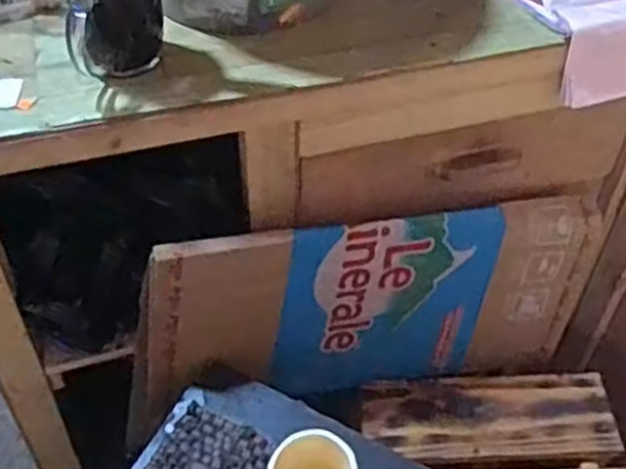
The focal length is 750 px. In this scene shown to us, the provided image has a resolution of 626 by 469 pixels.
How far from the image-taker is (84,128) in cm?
64.5

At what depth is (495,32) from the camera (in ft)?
2.430

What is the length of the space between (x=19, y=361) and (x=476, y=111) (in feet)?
1.798

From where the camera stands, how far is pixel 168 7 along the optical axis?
2.340 feet

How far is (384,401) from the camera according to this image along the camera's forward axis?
923mm

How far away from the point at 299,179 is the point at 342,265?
10.3cm

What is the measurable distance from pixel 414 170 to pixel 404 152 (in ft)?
0.112

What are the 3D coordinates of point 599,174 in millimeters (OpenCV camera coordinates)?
(364, -78, 933)

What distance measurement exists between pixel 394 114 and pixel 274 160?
0.128 meters

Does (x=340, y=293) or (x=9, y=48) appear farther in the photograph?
(x=340, y=293)

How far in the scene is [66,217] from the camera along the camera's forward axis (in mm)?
768

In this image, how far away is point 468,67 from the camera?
2.336ft

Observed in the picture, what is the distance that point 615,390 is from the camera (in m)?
1.077

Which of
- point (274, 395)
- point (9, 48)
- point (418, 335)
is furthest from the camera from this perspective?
point (418, 335)

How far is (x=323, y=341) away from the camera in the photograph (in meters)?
0.867

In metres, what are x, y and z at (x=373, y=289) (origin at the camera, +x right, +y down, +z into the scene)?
(0.068, 0.057, 0.838)

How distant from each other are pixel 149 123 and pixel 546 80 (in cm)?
39.7

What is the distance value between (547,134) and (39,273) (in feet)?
1.933

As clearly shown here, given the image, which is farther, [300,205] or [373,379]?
[373,379]

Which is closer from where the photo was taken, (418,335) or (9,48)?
(9,48)

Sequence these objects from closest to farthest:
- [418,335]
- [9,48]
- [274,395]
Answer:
[9,48] < [274,395] < [418,335]

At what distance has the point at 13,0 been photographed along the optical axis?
724mm

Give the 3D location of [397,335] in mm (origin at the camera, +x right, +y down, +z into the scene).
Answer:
(100, 114, 902)
